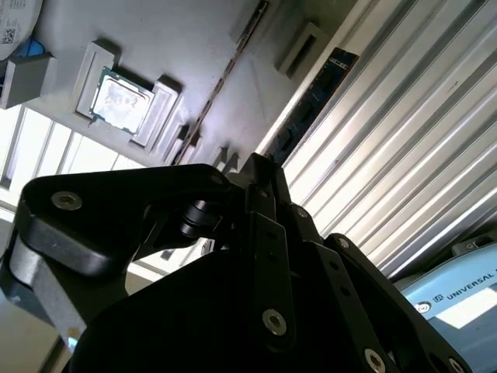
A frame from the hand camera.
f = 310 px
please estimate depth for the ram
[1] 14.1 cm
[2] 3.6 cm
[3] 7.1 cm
[1]
